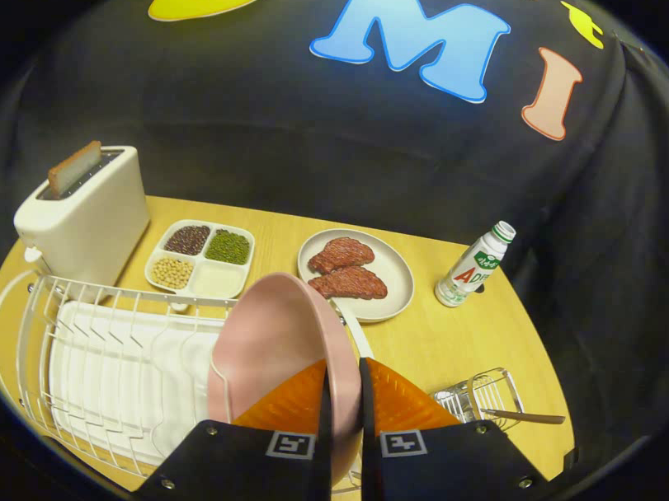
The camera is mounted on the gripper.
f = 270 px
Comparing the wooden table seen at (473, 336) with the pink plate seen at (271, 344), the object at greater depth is the wooden table.
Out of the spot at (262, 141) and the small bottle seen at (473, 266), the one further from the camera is the spot at (262, 141).
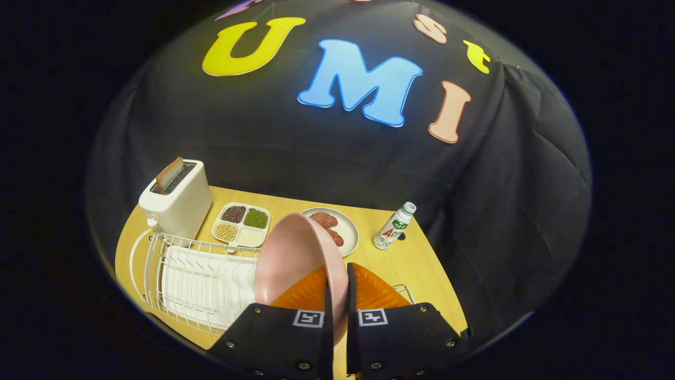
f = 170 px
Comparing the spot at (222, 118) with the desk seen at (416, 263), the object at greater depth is the desk seen at (416, 263).
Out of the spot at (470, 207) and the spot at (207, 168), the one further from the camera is the spot at (470, 207).
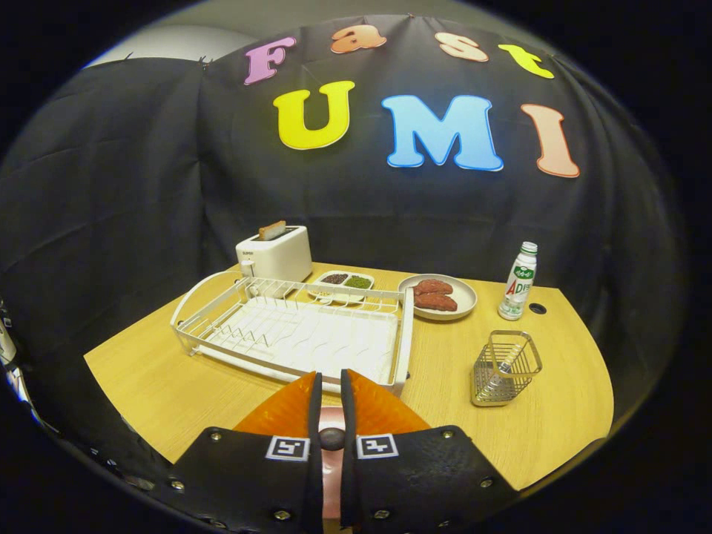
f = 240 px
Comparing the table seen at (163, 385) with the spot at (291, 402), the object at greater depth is the table seen at (163, 385).
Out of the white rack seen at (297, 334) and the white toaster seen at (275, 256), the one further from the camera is the white toaster.
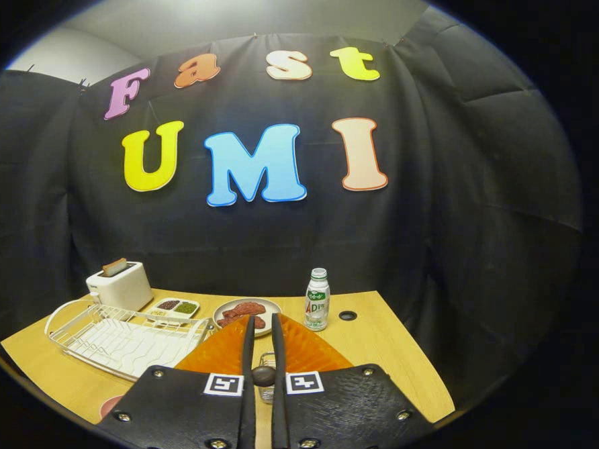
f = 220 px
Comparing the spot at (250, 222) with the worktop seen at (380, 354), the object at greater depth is the spot at (250, 222).
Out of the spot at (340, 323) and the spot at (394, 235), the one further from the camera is the spot at (394, 235).
